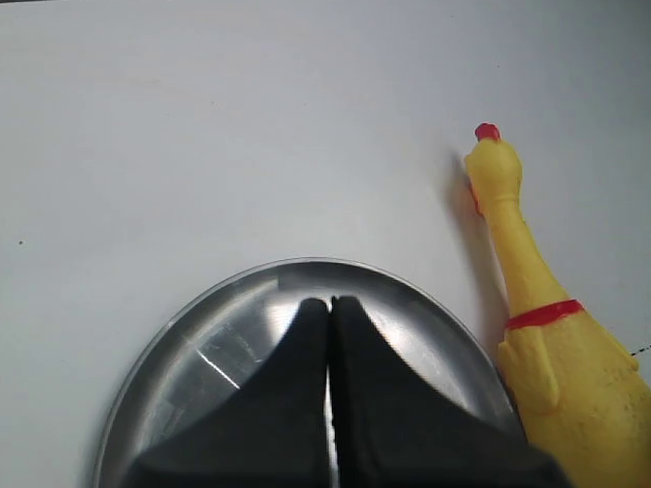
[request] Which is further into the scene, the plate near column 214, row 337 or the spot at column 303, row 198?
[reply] the spot at column 303, row 198
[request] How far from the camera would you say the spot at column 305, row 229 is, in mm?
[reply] 371 mm
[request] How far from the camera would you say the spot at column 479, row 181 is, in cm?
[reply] 38.1 cm
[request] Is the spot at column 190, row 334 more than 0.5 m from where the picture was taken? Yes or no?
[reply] no
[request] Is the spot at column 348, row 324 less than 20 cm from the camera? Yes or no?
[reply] yes
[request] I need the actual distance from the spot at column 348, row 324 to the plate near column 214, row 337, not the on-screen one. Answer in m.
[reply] 0.236 m
